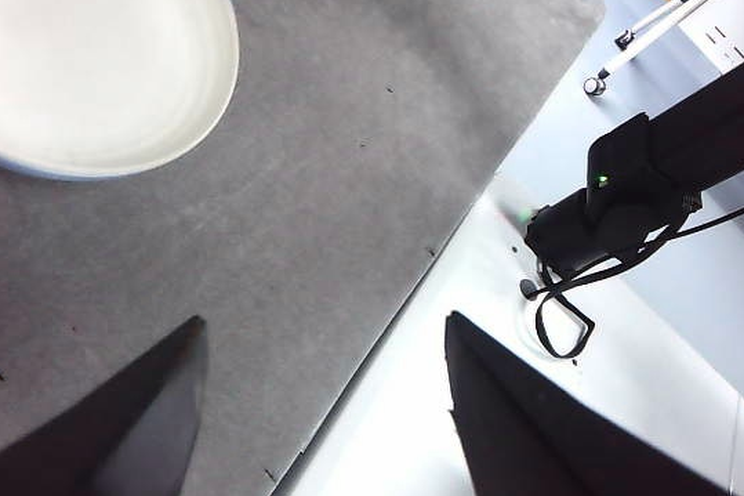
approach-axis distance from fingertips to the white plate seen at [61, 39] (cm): 27.2
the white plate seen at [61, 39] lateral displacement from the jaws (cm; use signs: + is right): -15.8
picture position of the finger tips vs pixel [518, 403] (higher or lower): higher
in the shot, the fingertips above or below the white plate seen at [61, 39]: below
